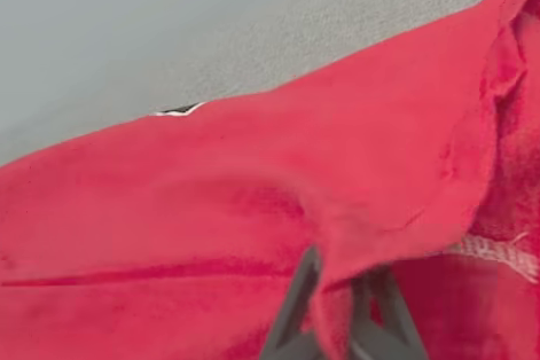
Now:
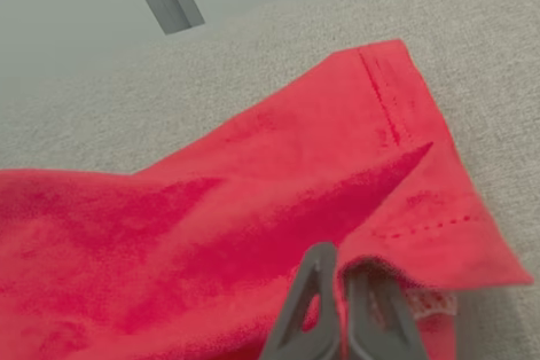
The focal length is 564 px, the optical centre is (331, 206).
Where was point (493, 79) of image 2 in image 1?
out of view
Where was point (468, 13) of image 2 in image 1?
out of view
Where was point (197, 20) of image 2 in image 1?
out of view
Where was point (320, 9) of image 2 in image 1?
out of view
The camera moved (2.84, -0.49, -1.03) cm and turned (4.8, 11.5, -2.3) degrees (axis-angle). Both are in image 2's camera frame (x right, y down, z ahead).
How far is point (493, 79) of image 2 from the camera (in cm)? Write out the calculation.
Same point in image 1: out of view, so can't triangulate
Depth ≈ 21.7 cm
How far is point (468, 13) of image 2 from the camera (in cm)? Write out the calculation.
Same point in image 1: out of view, so can't triangulate
Depth ≈ 26.3 cm
